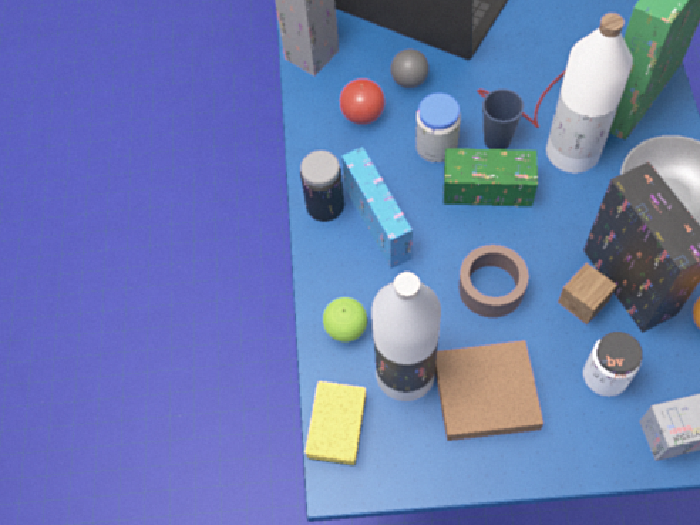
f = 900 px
[request] If you measured straight from the bowl seen at (689,174) to the box seen at (669,22) with a ruler, what would you get in feet? Return JSON.
[reply] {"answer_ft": 1.0}
[request] If you measured straight from the spot at (666,147) to the sponge seen at (336,423) with a ruler, what would you get in feet? Return JSON.
[reply] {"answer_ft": 2.3}
[request] If you measured straight from the spot at (23,34) to the spot at (384,13) with a ruler, what would you get in feet? Return JSON.
[reply] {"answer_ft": 5.0}
[request] If you measured straight from the spot at (508,128) to the spot at (648,97) with a ruler, what would you get in feet? Return JSON.
[reply] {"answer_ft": 0.8}
[request] If you measured straight from the spot at (61,387) to the spot at (255,108) with a ruler, what would you get in feet? Return JSON.
[reply] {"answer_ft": 3.0}
